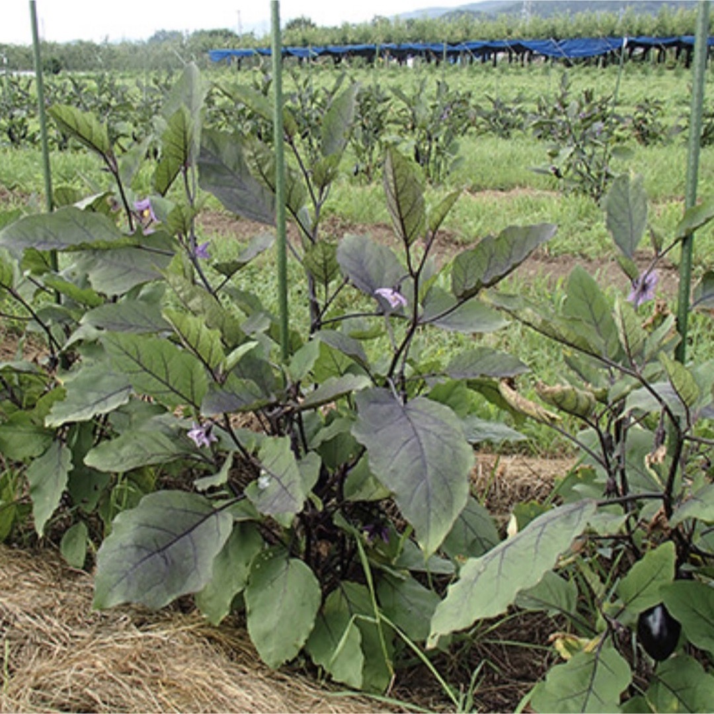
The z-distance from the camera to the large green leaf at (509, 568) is 1.5 m.
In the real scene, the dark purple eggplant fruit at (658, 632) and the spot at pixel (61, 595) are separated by 0.9 m, point to point.
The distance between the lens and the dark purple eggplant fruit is 1.6 m.
